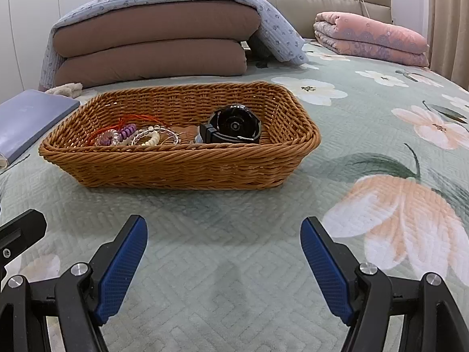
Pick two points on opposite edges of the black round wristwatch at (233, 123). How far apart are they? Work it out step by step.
Physical size ≈ 6.7 cm
Endpoints: (200, 123), (261, 124)
Size in pixels = sqrt((261 - 200)^2 + (124 - 123)^2) = 61 px
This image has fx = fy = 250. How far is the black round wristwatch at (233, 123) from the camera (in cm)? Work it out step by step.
Depth = focal length * physical size / size in pixels = 250 * 6.7 / 61 = 27.5 cm
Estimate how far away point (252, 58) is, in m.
0.874
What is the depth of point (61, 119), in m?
0.451
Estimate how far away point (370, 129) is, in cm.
35.5
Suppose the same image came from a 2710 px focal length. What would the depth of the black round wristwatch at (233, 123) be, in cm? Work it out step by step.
Depth = focal length * physical size / size in pixels = 2710 * 6.7 / 61 = 297.7 cm
